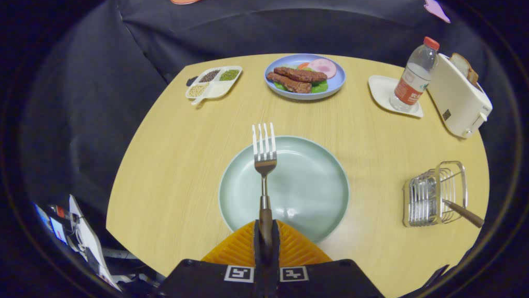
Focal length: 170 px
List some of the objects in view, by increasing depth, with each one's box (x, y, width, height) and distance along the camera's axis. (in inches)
- light green plate: [218, 136, 131, 106], 10.0 in
- blue plate: [264, 54, 82, 46], 13.9 in
- white divided tray: [186, 66, 56, 33], 16.3 in

